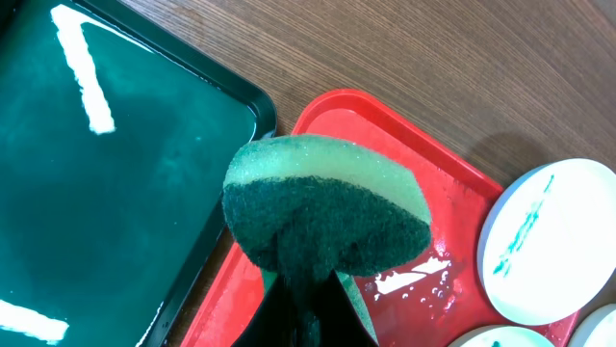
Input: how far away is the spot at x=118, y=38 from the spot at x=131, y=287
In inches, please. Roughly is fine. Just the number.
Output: 7
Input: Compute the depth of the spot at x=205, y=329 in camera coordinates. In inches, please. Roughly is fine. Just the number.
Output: 10
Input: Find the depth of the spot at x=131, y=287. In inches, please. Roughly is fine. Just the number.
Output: 9
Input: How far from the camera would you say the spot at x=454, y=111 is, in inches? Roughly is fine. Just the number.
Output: 12
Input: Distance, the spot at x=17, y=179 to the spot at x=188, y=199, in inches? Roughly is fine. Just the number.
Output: 4
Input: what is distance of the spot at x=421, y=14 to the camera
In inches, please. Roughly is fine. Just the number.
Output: 12
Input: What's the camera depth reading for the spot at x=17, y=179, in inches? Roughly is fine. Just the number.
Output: 8
